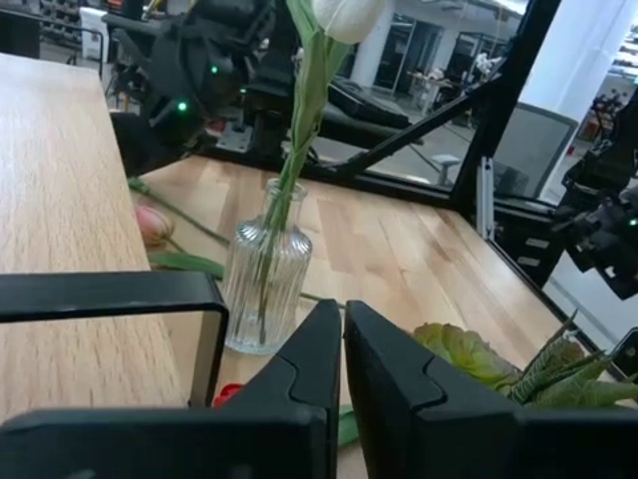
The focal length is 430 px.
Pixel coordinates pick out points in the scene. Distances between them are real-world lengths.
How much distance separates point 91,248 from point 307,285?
1.109 ft

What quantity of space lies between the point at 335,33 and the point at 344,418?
0.234 meters

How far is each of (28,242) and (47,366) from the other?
50 mm

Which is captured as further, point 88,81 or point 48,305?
point 88,81

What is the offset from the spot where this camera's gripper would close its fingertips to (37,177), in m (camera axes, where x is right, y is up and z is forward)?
(-0.113, 0.044, 0.049)

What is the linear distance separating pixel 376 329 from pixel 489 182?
0.809 m

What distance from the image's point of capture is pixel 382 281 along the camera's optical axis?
1.692 ft

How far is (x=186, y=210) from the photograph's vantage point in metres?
0.550

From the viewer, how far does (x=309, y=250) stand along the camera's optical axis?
0.331 meters

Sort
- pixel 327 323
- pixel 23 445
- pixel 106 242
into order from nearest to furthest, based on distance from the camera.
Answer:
pixel 23 445 → pixel 327 323 → pixel 106 242

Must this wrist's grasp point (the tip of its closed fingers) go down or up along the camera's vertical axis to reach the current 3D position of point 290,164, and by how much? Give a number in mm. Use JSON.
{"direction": "up", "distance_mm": 71}

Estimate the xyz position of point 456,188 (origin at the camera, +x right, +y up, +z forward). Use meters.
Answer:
(0.268, 0.100, 0.853)

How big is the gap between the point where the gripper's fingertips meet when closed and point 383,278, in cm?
42.2

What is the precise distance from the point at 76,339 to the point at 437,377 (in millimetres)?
83

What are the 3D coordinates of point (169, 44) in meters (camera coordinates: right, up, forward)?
(-0.135, 0.176, 0.383)

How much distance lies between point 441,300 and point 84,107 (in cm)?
42.2

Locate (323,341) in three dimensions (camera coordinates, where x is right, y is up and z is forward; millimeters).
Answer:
(1, -19, 80)

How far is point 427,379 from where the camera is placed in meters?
0.066

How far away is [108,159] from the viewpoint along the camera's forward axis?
0.643 feet

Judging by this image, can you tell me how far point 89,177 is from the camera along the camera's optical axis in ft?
0.563

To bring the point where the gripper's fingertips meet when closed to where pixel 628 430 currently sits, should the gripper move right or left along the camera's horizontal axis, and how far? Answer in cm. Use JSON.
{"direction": "right", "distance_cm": 1.9}

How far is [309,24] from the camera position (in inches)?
8.87

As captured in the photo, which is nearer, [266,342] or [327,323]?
[327,323]

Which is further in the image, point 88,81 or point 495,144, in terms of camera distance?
point 495,144

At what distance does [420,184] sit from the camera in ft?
2.845

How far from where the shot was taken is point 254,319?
0.341 m

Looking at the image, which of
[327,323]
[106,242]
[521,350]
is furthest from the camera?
[521,350]
